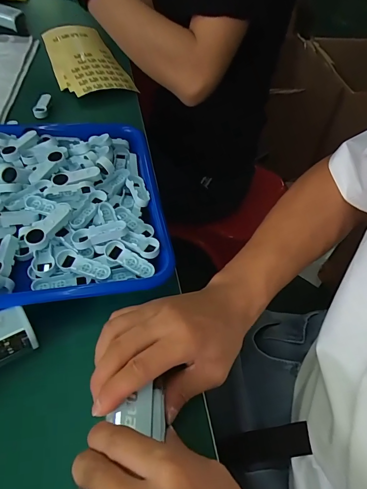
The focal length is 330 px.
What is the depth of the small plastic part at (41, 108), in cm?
47.2
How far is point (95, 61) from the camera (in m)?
0.543
